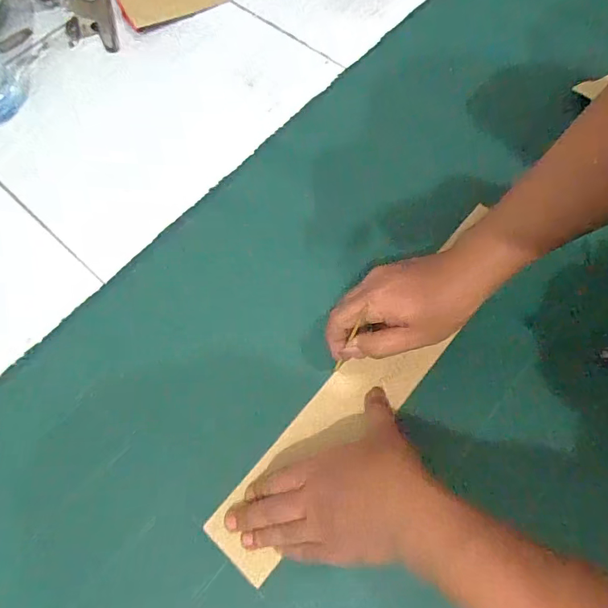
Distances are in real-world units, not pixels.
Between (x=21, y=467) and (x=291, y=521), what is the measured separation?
24.8 centimetres

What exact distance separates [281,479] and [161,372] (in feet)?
0.581

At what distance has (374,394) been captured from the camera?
0.414 meters

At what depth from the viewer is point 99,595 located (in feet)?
1.198

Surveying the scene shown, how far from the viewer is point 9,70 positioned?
1.971 ft

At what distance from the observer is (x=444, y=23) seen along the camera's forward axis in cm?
59.5

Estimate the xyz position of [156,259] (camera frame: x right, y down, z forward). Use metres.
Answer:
(-0.159, -0.049, 0.495)

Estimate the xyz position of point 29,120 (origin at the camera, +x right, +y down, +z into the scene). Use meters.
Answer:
(-0.358, -0.240, 0.594)

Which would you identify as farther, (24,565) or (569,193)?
(24,565)

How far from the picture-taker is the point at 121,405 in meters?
0.442

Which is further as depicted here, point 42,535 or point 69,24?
point 69,24

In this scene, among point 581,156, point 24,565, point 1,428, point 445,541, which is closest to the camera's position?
point 445,541

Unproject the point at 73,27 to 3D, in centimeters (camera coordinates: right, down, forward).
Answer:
(-31.4, -37.8, 61.3)

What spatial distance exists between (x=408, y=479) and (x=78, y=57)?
25.75 inches

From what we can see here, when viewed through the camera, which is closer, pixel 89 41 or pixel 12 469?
pixel 12 469

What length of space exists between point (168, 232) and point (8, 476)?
0.885 feet

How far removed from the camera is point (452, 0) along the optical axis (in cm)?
60.4

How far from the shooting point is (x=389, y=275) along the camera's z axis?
0.350 m

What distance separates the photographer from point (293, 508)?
34.8cm

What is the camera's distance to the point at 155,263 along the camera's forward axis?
494 mm

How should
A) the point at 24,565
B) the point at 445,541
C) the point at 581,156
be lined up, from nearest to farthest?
the point at 445,541, the point at 581,156, the point at 24,565

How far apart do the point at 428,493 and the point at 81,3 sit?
725 mm

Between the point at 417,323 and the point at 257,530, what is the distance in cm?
20.8
